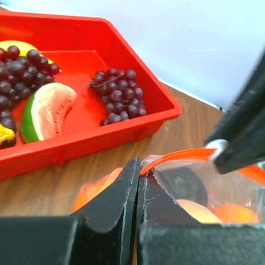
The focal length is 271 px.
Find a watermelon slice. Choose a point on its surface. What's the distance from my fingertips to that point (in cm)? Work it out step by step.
Where the fingertips would meet: pixel (140, 166), depth ≈ 14.8 cm
Watermelon slice: pixel (48, 110), depth ≈ 41.0 cm
Ahead = object depth - fingertip depth = 41.0 - 14.8 = 26.2 cm
Right of the fingertips ≈ -15.5 cm
Down from the fingertips ≈ -4.2 cm
Total distance = √(ahead² + right² + down²) = √(26.2² + (-15.5)² + (-4.2)²) = 30.7 cm
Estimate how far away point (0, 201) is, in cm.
32.7
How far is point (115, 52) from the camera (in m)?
0.570
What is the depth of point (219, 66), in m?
0.682
